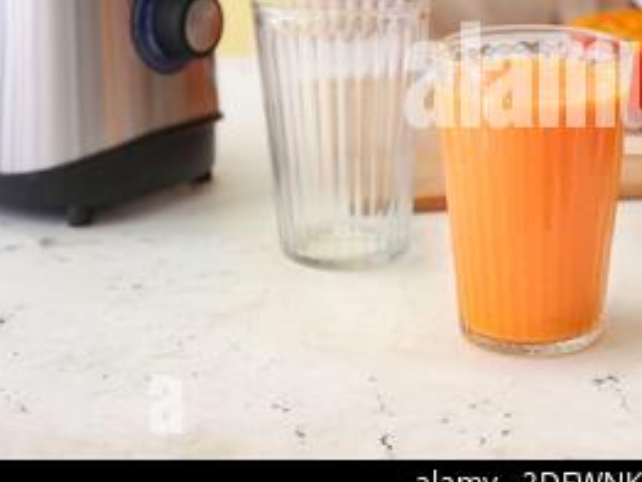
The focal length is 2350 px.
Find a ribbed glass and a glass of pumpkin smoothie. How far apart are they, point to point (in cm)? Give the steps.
Ribbed glass: at (341, 113), depth ≈ 112.9 cm
Glass of pumpkin smoothie: at (532, 179), depth ≈ 99.7 cm
Offset in the image plane ≈ 9.6 cm
Depth offset = 112.9 - 99.7 = 13.2 cm
Total distance = sqrt(offset in the image plane^2 + depth offset^2) = sqrt(9.6^2 + 13.2^2) = 16.3 cm
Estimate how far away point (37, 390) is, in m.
0.978
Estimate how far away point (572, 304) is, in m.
1.014
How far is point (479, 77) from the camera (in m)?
1.008
